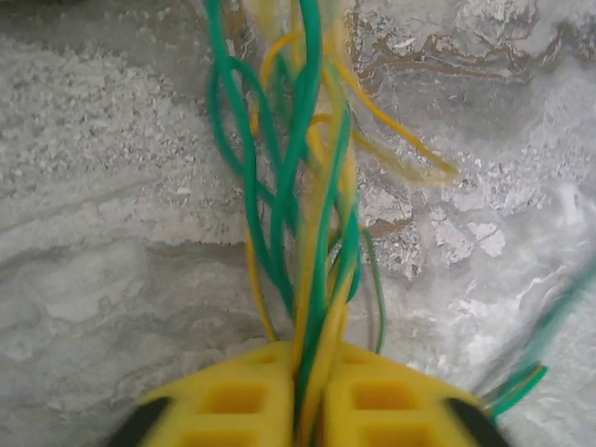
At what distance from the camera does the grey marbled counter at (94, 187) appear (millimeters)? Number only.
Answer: 91
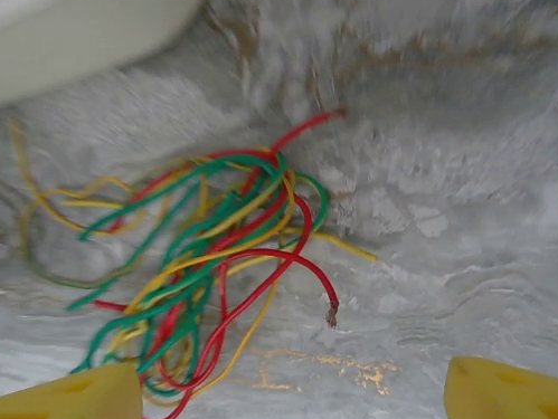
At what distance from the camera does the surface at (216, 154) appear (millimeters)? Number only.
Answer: 207
